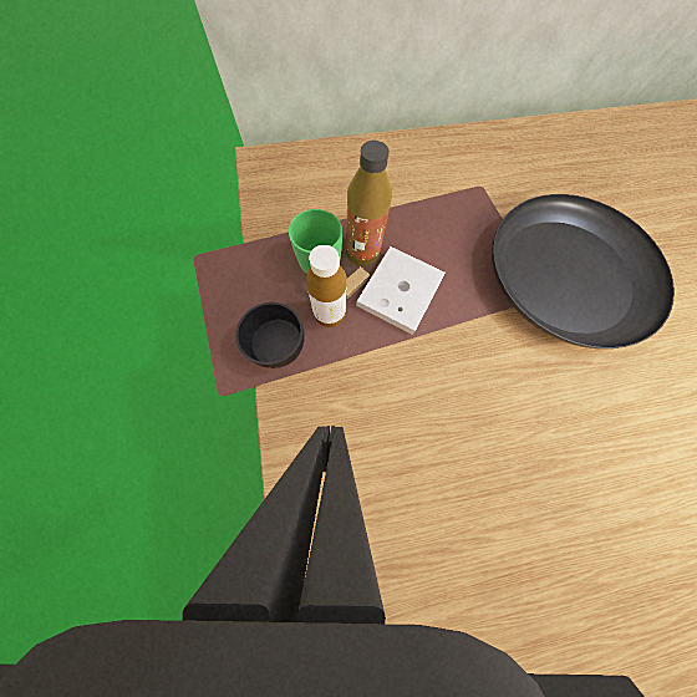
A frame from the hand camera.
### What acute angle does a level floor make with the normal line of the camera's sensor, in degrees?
73

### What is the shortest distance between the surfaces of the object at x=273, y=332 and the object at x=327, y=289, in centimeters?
2.2

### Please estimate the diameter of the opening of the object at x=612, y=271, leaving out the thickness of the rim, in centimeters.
26.3

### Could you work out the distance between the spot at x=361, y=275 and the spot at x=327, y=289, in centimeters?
12.4

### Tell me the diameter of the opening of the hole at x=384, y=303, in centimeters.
1.5

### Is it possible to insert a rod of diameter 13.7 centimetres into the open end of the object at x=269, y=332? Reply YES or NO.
NO

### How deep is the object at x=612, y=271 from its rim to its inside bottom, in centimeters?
2.7

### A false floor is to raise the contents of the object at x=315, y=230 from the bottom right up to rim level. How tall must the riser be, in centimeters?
6.3

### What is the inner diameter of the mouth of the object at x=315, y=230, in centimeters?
6.8

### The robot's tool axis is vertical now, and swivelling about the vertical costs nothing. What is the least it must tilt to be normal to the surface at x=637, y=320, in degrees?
28

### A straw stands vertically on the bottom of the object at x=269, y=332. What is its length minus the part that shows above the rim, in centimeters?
3.9

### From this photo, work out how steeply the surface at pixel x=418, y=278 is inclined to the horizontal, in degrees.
0

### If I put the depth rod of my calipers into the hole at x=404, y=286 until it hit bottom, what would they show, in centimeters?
1.3

